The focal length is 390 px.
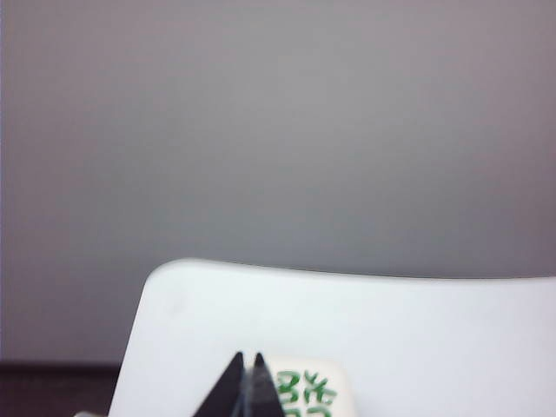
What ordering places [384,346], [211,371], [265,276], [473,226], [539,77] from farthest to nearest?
[473,226], [539,77], [265,276], [384,346], [211,371]

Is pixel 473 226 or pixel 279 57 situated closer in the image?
pixel 279 57

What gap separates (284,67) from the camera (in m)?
0.699

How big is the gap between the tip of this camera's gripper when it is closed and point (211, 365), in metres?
0.307

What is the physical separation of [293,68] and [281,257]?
0.437 m

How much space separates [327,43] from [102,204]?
54.7 cm

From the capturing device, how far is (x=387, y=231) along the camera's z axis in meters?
0.917

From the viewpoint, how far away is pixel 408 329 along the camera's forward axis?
44.8 centimetres

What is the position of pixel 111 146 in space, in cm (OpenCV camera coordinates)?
(-33.1, -12.0, 75.5)

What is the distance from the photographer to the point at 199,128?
0.748 m

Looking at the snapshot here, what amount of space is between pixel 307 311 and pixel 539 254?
2.682ft

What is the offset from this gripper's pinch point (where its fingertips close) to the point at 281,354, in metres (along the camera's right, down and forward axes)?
(0.005, 0.107, 0.301)

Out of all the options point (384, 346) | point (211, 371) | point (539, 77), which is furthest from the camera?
point (539, 77)

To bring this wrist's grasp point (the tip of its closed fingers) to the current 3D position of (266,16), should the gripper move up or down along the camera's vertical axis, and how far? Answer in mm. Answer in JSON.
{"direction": "up", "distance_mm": 356}

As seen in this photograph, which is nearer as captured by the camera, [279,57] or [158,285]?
[158,285]

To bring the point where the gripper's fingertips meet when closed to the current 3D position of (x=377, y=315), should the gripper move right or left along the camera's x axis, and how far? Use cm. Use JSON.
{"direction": "right", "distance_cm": 11.7}

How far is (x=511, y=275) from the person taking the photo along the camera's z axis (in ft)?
3.376

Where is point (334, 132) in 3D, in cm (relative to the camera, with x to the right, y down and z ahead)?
(9.5, -15.1, 77.2)

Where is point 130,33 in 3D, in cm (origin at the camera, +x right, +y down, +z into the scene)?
(-25.4, -28.9, 65.1)

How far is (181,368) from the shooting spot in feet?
1.207

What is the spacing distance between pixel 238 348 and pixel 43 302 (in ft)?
2.576

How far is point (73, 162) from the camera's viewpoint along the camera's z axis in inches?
30.24

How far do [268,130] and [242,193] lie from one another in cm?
15.0

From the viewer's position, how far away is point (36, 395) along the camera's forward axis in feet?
3.375

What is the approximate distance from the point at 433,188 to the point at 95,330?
903 mm

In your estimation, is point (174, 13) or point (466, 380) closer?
point (466, 380)

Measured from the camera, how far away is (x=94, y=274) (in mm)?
923
